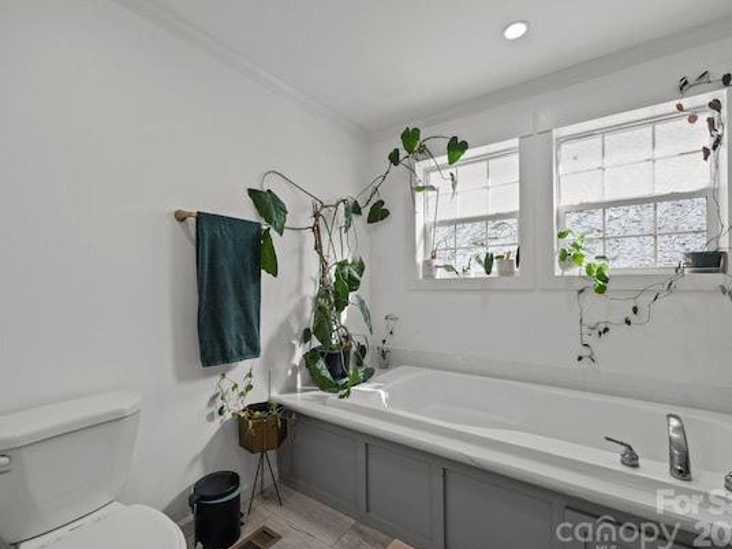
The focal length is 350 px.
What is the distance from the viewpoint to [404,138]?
2517 mm

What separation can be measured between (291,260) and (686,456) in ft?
7.00

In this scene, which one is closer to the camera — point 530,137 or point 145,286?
point 145,286

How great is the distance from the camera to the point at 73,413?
1.24m

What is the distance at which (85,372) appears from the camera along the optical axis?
1.44 meters

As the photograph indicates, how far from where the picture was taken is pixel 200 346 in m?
1.81

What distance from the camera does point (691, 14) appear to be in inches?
70.2

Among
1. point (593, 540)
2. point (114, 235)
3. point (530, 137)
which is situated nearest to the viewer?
point (593, 540)

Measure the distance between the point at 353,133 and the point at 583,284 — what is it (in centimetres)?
206

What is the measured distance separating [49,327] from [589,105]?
9.82ft

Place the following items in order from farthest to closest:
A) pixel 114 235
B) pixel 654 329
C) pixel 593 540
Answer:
pixel 654 329
pixel 114 235
pixel 593 540

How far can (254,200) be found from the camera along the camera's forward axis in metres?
2.10

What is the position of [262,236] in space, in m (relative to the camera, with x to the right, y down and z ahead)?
(-0.61, -0.22, 2.07)

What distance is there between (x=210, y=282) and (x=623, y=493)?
1.95 metres

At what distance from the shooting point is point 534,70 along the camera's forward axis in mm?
2230

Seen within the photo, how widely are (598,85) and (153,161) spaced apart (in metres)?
2.54

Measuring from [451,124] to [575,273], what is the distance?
1.41 metres

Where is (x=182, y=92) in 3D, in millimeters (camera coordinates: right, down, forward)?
(-954, -943, 1814)

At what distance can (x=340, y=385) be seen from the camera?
2.21 metres

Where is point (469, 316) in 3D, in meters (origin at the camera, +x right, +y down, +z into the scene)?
(0.76, 0.31, 2.60)

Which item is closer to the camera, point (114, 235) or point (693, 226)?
point (114, 235)

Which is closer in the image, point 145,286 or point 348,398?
point 145,286

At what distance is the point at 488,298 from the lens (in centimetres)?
253
